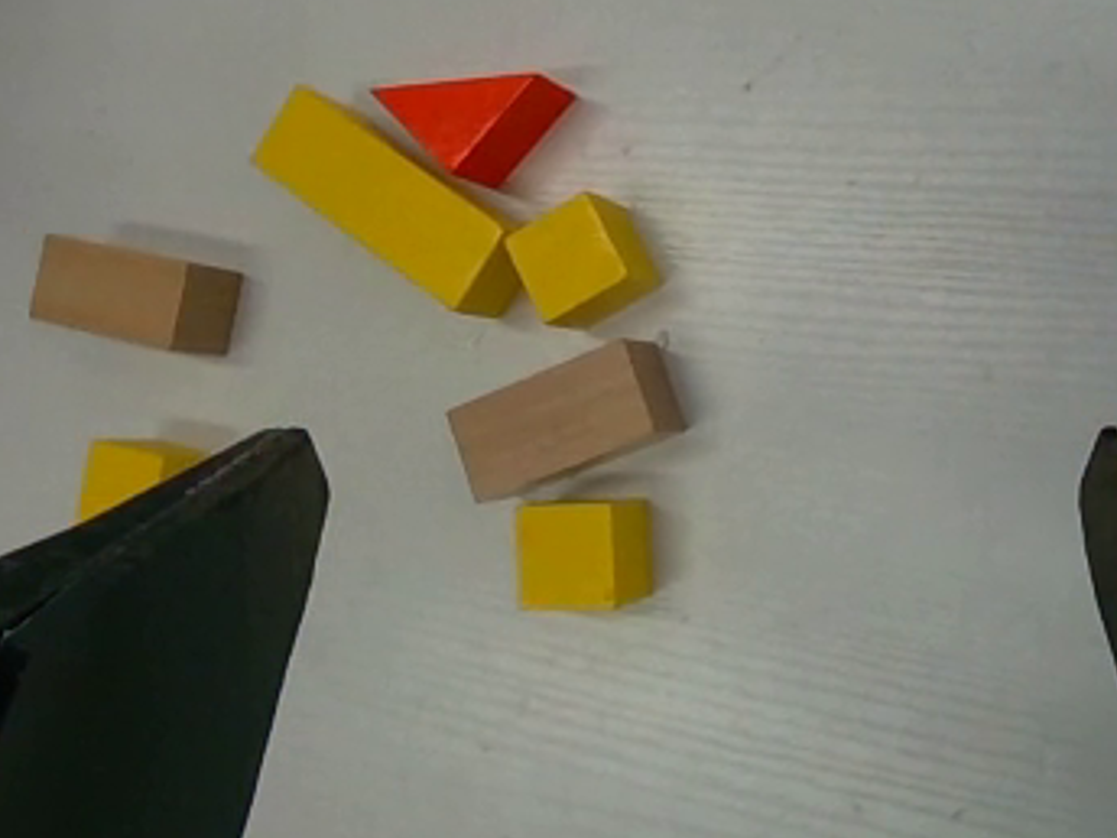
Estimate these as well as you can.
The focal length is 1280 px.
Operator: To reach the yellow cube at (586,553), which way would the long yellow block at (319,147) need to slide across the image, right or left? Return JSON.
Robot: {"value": "right"}
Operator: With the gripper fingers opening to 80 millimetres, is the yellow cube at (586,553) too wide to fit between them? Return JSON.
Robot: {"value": false}
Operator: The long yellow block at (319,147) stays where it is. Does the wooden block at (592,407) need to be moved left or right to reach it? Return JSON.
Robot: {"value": "left"}
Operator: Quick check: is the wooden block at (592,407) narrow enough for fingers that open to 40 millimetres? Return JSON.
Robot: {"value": true}
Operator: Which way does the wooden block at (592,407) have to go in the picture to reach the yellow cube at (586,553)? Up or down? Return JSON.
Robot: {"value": "down"}
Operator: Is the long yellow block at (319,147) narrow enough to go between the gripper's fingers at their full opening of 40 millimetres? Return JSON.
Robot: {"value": true}
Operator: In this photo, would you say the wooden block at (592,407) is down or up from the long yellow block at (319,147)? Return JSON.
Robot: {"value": "down"}
